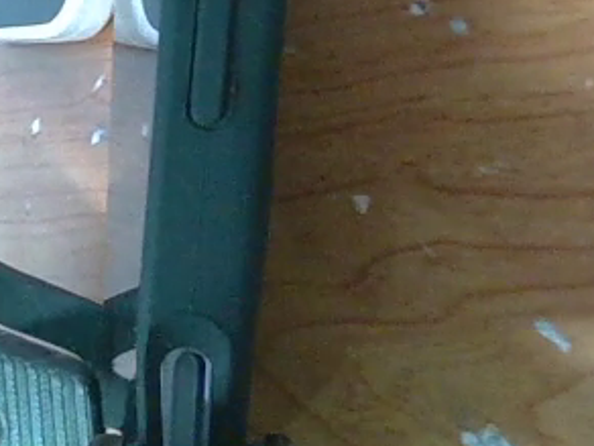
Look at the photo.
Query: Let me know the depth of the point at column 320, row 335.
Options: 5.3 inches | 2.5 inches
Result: 5.3 inches
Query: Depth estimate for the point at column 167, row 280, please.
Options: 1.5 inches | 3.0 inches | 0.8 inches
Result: 3.0 inches
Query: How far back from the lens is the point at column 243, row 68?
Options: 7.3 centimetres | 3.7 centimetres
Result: 7.3 centimetres
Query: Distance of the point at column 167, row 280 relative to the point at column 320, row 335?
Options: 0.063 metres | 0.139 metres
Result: 0.063 metres
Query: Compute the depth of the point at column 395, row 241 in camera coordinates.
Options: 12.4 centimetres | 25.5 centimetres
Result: 12.4 centimetres
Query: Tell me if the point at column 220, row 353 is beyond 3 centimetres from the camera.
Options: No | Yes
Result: Yes
